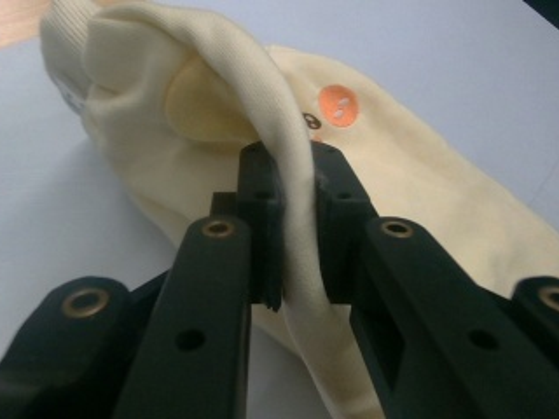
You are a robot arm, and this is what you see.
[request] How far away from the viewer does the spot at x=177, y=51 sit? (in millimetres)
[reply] I'd estimate 114 millimetres.
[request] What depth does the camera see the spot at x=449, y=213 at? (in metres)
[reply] The depth is 0.247 metres.
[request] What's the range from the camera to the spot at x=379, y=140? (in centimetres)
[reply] Its depth is about 25.5 centimetres.
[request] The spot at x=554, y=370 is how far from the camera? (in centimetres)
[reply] The depth is 5.0 centimetres.
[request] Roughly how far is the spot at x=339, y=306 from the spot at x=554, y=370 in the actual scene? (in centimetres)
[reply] Roughly 5.1 centimetres in a straight line.
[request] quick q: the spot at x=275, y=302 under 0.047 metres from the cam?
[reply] no
